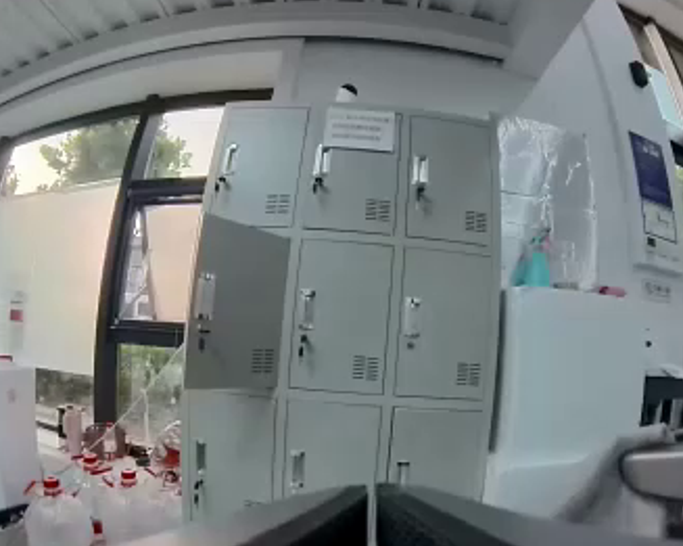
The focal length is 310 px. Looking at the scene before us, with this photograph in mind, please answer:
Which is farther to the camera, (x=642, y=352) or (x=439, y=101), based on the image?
(x=439, y=101)

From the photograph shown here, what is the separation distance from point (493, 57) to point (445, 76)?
0.377 meters

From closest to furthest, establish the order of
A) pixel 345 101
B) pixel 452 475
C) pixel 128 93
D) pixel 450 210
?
pixel 452 475, pixel 450 210, pixel 345 101, pixel 128 93

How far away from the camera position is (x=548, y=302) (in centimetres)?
79.9

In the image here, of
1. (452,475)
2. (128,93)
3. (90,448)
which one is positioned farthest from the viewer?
(128,93)

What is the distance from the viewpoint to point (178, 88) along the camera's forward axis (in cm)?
189.8

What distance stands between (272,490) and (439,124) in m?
1.244

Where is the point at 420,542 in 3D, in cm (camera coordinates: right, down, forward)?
(2.1, 7.4, 6.6)

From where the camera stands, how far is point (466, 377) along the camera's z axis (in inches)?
31.83

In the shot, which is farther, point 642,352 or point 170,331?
point 170,331

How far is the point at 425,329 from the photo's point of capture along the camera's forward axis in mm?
846

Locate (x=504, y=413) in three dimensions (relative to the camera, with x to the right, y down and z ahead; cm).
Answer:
(46.6, 38.8, 76.4)

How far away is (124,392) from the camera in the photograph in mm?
1522

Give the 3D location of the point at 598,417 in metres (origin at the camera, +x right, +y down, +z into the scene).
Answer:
(0.781, 0.408, 0.707)

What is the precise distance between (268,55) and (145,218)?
3.828ft

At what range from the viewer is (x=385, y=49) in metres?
1.692

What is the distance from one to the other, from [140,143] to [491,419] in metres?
2.371

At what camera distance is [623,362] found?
2.451ft

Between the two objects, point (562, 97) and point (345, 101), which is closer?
point (345, 101)

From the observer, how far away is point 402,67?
1654 millimetres

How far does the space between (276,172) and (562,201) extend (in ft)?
3.274

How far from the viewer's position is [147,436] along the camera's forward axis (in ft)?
4.495

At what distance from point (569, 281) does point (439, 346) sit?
546 millimetres
